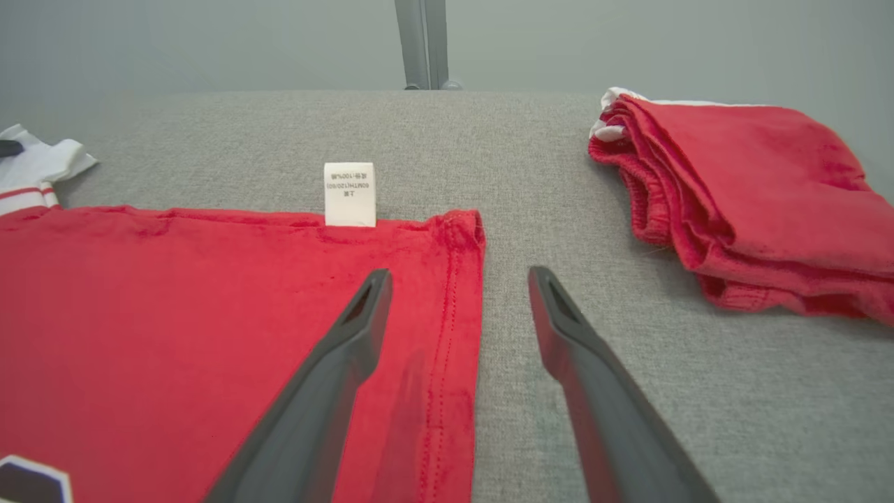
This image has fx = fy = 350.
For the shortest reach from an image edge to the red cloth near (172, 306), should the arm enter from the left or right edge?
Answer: left
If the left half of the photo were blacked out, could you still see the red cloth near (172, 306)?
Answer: no
